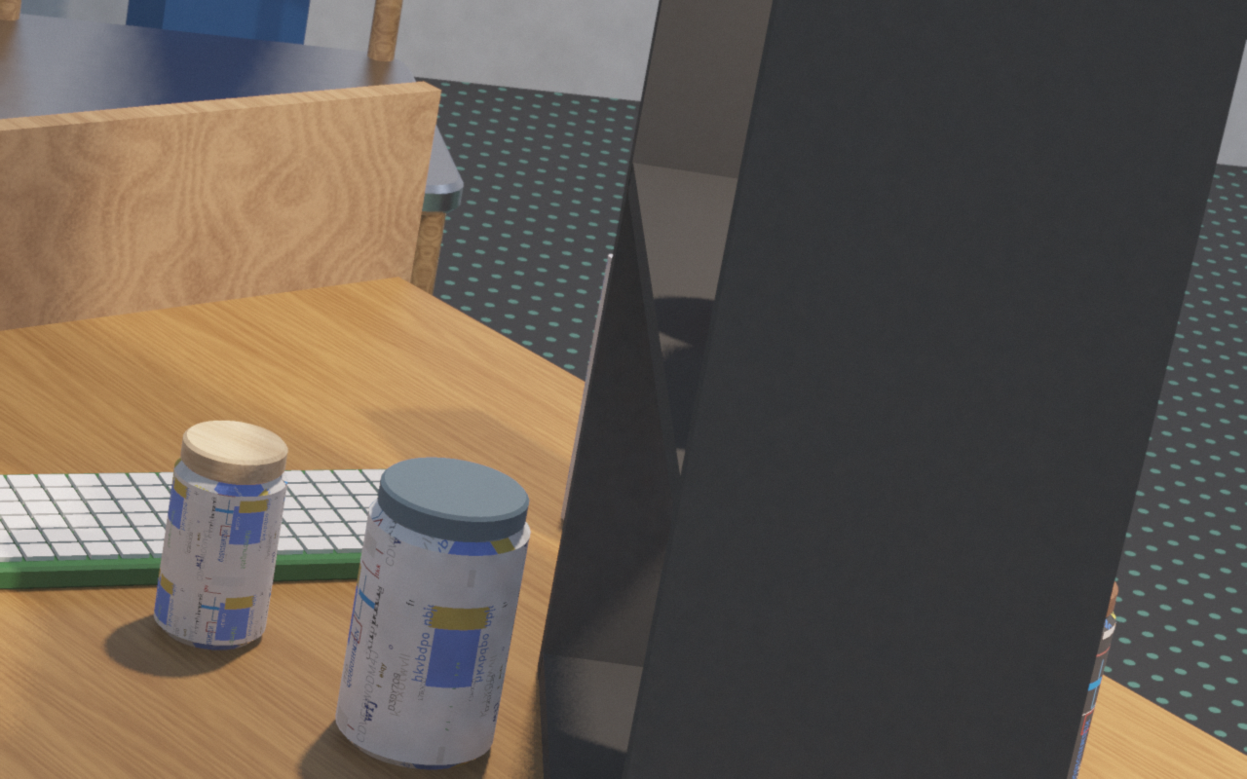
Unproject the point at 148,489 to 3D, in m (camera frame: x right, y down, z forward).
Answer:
(-0.285, 0.060, 2.189)

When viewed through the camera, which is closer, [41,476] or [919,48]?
[919,48]

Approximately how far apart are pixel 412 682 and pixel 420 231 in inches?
58.57

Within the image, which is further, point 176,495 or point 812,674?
point 176,495

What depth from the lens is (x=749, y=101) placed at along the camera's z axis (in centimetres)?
195.7

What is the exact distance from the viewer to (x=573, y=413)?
247.2cm

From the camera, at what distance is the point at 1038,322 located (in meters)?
1.522

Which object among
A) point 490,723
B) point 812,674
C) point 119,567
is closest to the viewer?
point 812,674

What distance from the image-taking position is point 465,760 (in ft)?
6.412

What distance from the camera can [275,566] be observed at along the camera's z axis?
6.996 ft

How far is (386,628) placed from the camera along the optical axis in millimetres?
1922

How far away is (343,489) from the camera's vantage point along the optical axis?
7.350 feet

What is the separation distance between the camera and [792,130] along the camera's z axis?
1487mm

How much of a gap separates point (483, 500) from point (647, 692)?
0.360m

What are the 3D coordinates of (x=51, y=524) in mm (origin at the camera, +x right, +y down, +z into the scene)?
(-333, 78, 2119)

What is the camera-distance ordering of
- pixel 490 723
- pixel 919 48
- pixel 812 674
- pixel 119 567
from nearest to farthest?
pixel 919 48 → pixel 812 674 → pixel 490 723 → pixel 119 567

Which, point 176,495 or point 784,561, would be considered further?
point 176,495

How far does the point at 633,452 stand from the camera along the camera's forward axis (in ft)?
6.656

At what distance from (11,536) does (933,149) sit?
796 mm

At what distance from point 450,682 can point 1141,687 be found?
1.903 m

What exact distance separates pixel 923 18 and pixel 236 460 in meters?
0.650

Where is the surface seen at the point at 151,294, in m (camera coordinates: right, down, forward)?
(-0.325, -0.065, 2.509)

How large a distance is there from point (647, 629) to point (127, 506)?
0.328 meters
